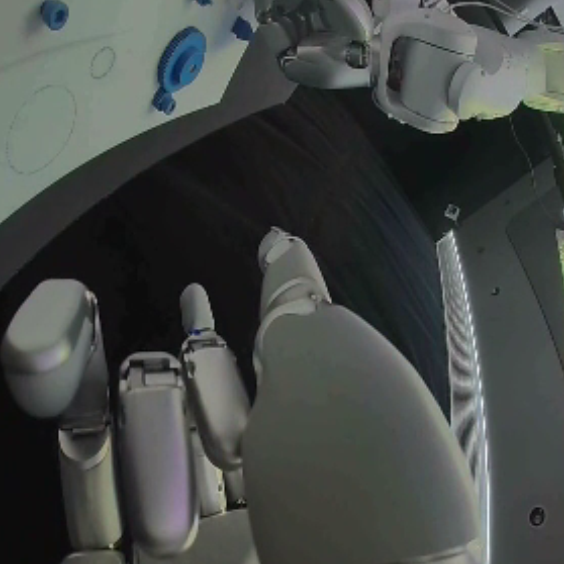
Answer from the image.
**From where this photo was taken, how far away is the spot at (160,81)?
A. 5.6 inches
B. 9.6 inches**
B

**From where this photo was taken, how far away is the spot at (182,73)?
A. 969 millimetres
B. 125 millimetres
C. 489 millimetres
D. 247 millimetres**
D

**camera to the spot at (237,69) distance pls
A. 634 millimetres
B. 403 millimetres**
B

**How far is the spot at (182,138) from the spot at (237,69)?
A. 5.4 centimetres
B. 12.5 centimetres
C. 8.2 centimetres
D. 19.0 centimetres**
B

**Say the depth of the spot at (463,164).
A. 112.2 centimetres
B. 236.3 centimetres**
B

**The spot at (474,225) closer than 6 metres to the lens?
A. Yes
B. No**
A

